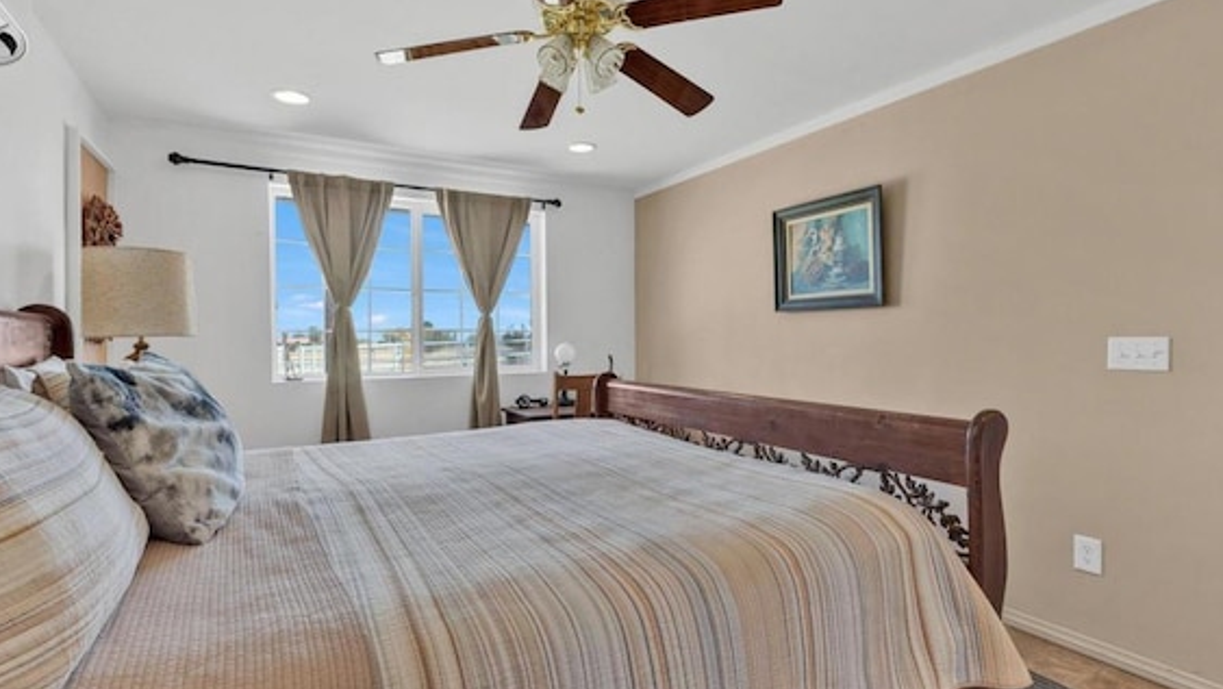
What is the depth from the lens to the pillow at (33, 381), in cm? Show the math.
Opposite edges: (0, 373), (69, 401)
Real size parallel to the image plane: about 16.0 cm
Apparent size = sqrt((69 - 0)^2 + (401 - 373)^2) = 74 px
Focal length: about 610 px
Distance from the camera = focal length * real size / apparent size = 610 * 16.0 / 74 = 131.9 cm
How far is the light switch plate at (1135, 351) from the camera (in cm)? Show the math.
Opposite edges: (1106, 354), (1171, 354)
Real size parallel to the image plane: about 22.9 cm
Apparent size = 1171 - 1106 = 65 px
Distance from the camera = focal length * real size / apparent size = 610 * 22.9 / 65 = 214.9 cm
